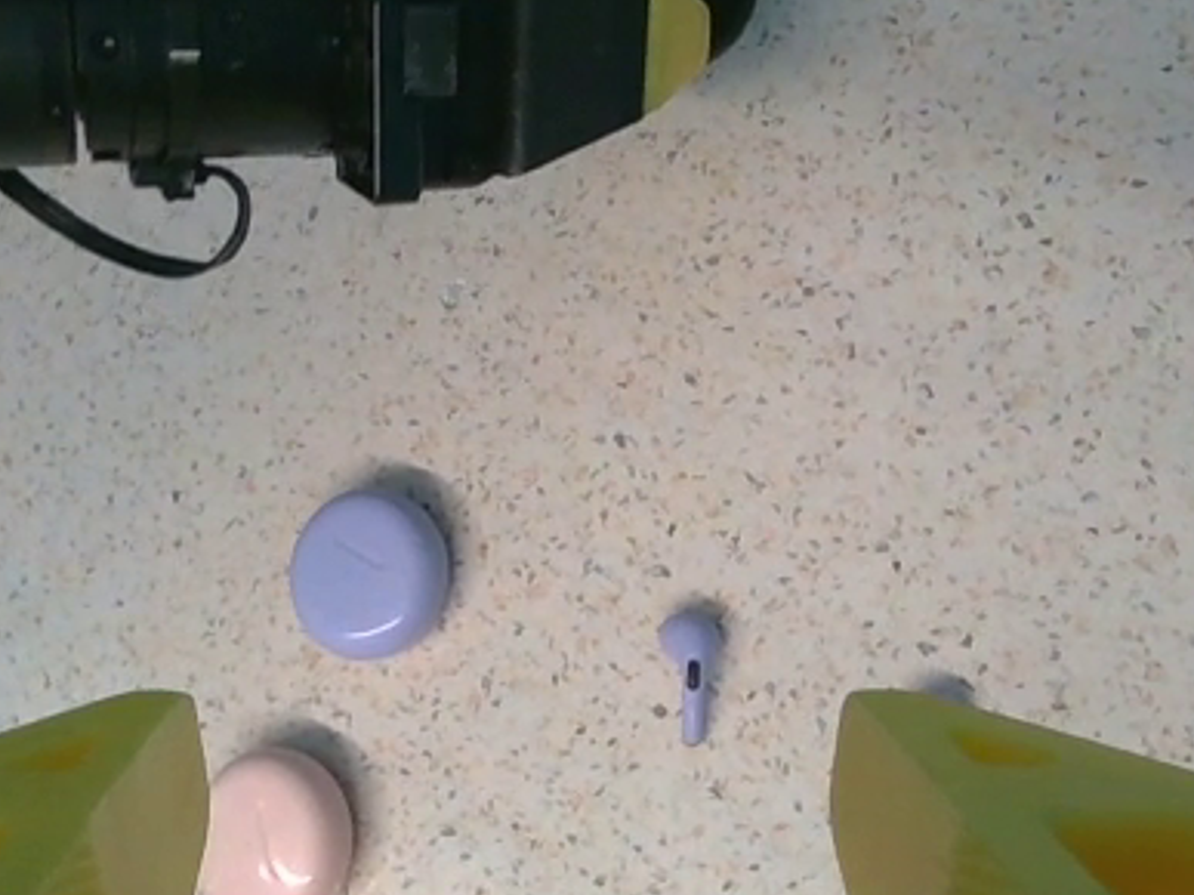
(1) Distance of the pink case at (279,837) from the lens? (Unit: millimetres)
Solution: 339 millimetres
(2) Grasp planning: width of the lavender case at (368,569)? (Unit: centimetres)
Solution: 4.8 centimetres
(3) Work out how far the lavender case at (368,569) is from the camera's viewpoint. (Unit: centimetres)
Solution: 34.6 centimetres
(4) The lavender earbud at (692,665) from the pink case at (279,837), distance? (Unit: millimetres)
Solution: 129 millimetres
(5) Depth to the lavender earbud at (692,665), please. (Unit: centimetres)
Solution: 30.7 centimetres
